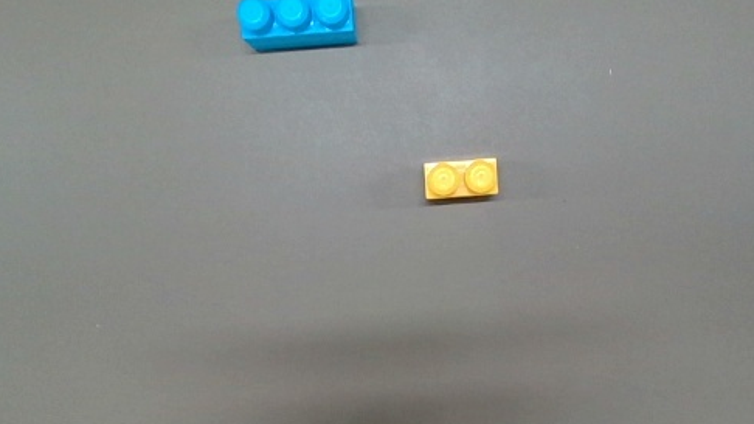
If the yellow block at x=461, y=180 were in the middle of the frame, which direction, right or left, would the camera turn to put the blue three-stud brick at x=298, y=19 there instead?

left

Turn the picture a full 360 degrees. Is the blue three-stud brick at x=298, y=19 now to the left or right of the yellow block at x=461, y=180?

left

